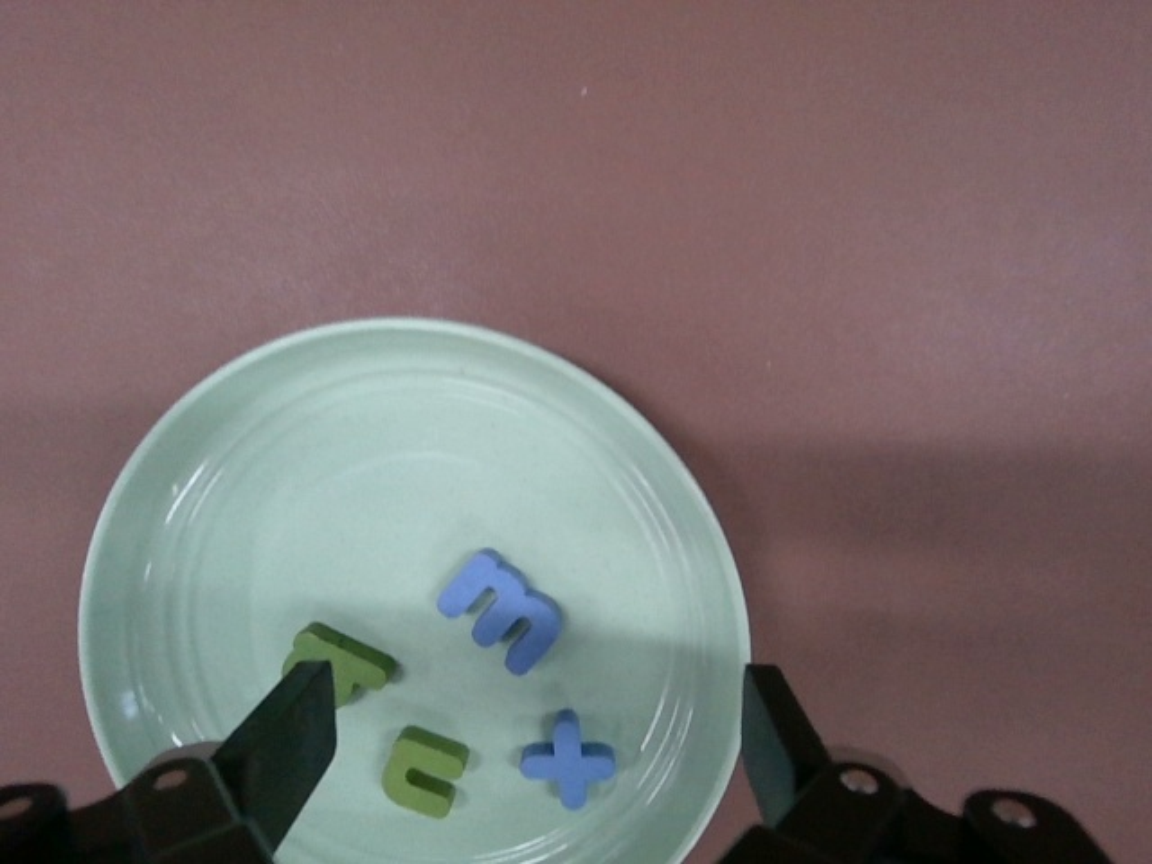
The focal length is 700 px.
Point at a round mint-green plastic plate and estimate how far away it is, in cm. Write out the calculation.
Position in the image: (326, 481)
Opposite edges: (83, 591), (740, 591)
Size in the image = 740 - 83 = 657 px
Real size ≈ 19.3 cm
Depth = focal length * real size / size in the image = 700 * 19.3 / 657 = 20.6 cm
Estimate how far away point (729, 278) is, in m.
0.216
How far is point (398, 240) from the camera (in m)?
0.220
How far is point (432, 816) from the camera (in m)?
0.223
